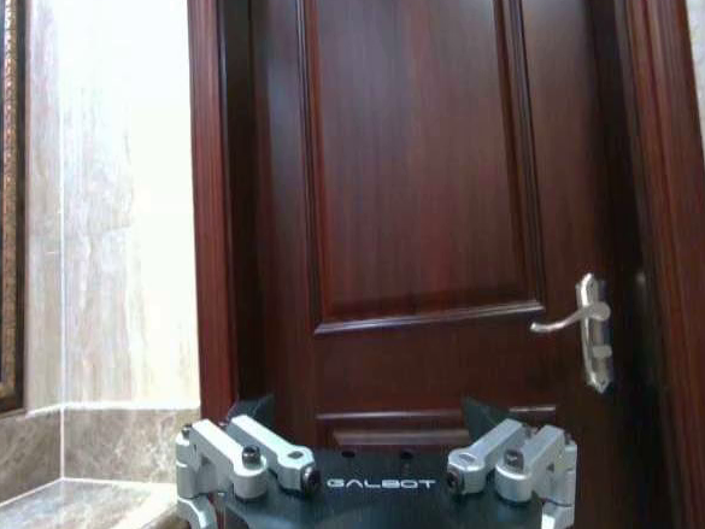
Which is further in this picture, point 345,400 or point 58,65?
point 58,65

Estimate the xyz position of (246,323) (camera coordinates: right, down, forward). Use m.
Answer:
(-0.218, 0.091, 0.797)

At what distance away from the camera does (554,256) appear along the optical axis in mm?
681

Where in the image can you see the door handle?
(589,312)

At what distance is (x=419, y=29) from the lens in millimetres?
784

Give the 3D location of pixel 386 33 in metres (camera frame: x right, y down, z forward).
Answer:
(0.068, -0.355, 0.807)

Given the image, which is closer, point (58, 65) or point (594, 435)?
point (594, 435)

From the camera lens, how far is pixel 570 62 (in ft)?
2.262

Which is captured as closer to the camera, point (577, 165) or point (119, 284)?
point (577, 165)

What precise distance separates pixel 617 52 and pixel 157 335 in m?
0.953

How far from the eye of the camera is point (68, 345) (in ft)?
2.883

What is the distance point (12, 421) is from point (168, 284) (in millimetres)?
361

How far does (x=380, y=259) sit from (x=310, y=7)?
0.447m

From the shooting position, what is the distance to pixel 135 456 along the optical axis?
814 mm

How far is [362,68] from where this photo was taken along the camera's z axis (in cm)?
81.8

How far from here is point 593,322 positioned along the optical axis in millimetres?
640

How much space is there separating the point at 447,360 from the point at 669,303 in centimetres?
33.8

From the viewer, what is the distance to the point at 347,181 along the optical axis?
0.814 meters
